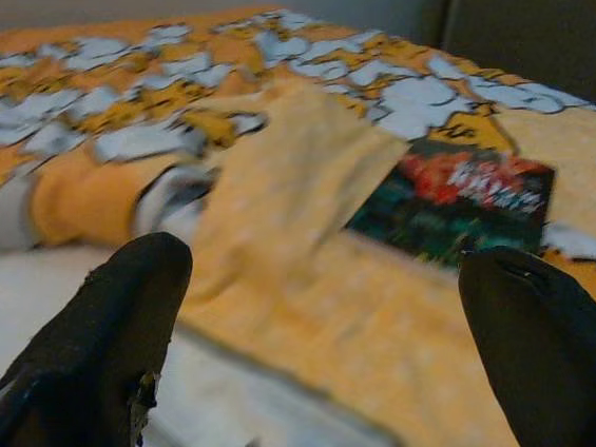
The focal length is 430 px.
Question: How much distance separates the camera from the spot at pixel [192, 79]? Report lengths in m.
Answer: 0.712 metres

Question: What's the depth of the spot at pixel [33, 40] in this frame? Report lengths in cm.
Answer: 90.4 centimetres

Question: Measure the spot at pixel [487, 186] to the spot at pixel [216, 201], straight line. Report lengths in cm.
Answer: 24.4 centimetres

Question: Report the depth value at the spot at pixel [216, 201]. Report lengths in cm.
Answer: 33.1 centimetres

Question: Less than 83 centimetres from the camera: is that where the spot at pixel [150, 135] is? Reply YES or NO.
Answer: YES

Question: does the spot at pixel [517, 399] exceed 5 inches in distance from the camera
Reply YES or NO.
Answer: NO

